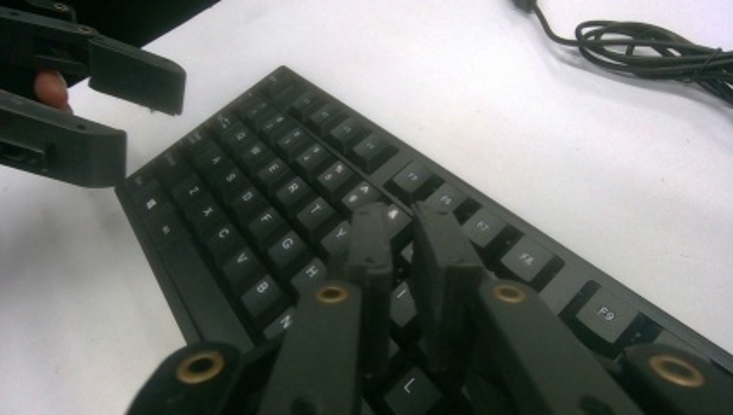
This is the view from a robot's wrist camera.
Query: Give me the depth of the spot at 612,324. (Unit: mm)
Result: 112
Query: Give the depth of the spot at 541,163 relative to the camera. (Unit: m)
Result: 0.179
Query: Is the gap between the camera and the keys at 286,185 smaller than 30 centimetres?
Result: Yep
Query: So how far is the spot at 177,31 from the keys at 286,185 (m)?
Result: 0.276
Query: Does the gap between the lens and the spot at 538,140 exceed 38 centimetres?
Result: Nope
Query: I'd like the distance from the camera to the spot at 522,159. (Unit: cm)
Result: 18.2
